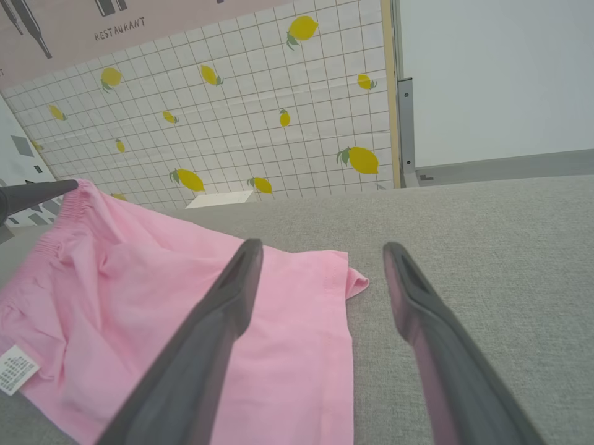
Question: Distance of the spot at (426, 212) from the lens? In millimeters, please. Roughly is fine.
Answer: Close to 335 mm.

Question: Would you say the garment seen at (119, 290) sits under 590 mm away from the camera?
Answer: Yes

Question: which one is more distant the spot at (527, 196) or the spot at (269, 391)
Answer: That's the spot at (527, 196).

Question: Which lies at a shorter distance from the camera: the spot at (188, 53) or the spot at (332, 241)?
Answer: The nearer one is the spot at (332, 241).

